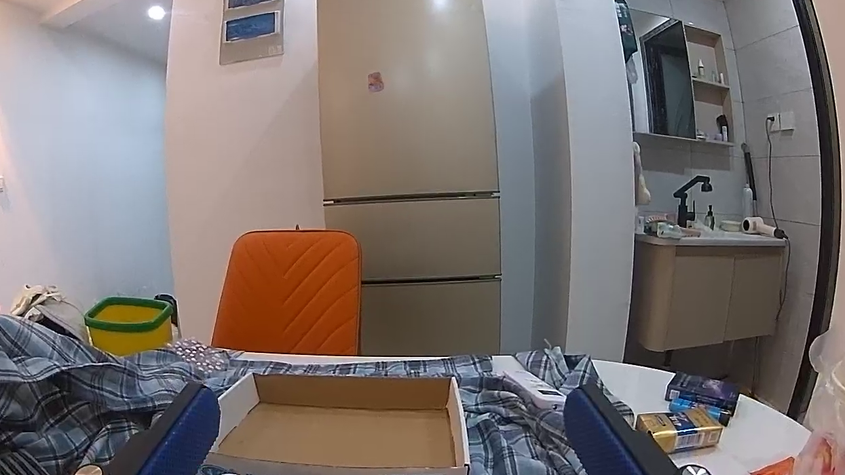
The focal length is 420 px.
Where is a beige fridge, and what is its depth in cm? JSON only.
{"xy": [409, 155], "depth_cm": 118.5}
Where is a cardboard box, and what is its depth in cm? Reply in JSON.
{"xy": [303, 437], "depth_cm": 39.8}
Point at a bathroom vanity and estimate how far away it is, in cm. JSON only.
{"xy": [710, 287], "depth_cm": 121.4}
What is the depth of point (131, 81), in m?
2.74
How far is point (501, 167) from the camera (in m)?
1.68
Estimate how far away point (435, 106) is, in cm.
115.5
